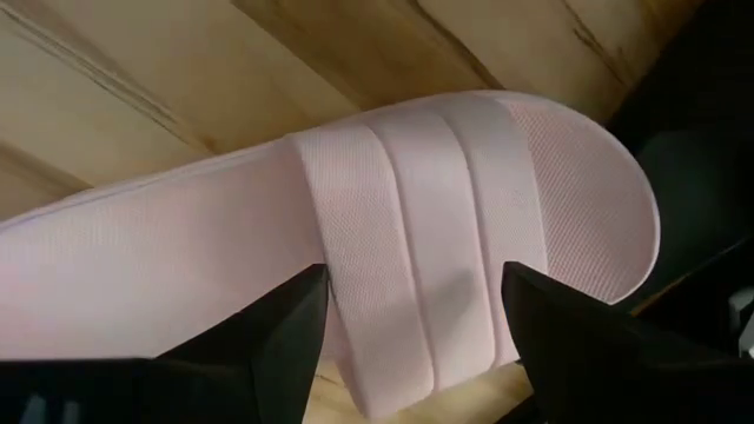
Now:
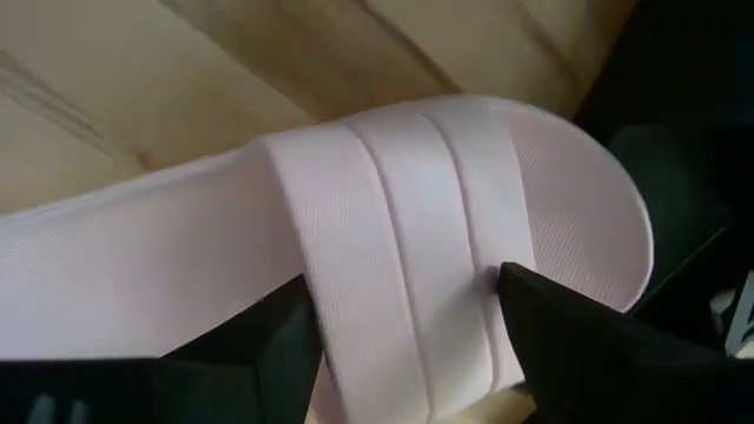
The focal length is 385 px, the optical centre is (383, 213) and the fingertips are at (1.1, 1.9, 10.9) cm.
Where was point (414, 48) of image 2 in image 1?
[453, 40]
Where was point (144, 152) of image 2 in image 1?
[209, 137]
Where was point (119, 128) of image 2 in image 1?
[189, 115]
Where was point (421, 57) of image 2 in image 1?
[460, 48]
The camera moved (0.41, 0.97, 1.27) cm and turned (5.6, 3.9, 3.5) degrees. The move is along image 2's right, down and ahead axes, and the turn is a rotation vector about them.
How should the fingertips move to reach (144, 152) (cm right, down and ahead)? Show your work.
Match in image 1: (209, 137)
Lens distortion: small
With the camera's turn undone = (209, 137) rotated by (-5.6, -3.9, -3.5) degrees = (176, 185)
Disparity in y = 185 - 152 = 33 px
Pixels from centre = 185 - 213 = -28 px
Depth = (focal length × move down - pixels from centre × move ahead) / disparity = (385 × 0.97 - (-28) × 1.27) / 33 = (373.45 - (-35.56)) / 33 = 409.01 / 33 = 12.4 cm
Right of the camera = (x - centre x) × depth / focal length = (144 - 383) × 12.4 / 385 = -7.7 cm
Down from the camera = (y - centre y) × depth / focal length = (152 - 213) × 12.4 / 385 = -2.0 cm
Offset = (right, down, depth) - fingertips = (-7.7, -2.0, 12.4) - (1.1, 1.9, 10.9) = (-8.8, -3.9, 1.5) cm
If I closed now, would that point be between the fingertips? no
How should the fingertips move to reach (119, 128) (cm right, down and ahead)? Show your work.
Match in image 1: (189, 115)
Lens distortion: small
With the camera's turn undone = (189, 115) rotated by (-5.6, -3.9, -3.5) degrees = (154, 164)
Disparity in y = 164 - 128 = 36 px
Pixels from centre = 164 - 213 = -49 px
Depth = (focal length × move down - pixels from centre × move ahead) / disparity = (385 × 0.97 - (-49) × 1.27) / 36 = (373.45 - (-62.23)) / 36 = 435.68 / 36 = 12.1 cm
Right of the camera = (x - centre x) × depth / focal length = (119 - 383) × 12.1 / 385 = -8.3 cm
Down from the camera = (y - centre y) × depth / focal length = (128 - 213) × 12.1 / 385 = -2.7 cm
Offset = (right, down, depth) - fingertips = (-8.3, -2.7, 12.1) - (1.1, 1.9, 10.9) = (-9.4, -4.6, 1.2) cm
If I closed now, would that point be between the fingertips? no
